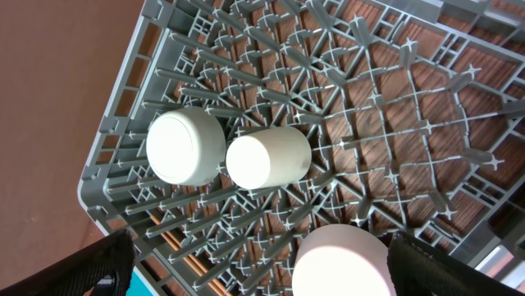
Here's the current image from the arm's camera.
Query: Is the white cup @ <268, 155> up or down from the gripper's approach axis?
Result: down
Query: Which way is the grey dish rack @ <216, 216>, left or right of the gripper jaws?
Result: left
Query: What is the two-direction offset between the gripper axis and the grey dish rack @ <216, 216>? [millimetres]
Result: left: 71 mm, down: 201 mm
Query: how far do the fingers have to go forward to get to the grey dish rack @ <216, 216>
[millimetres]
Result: 262 mm
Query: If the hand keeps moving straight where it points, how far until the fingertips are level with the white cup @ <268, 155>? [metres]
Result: 0.169 m
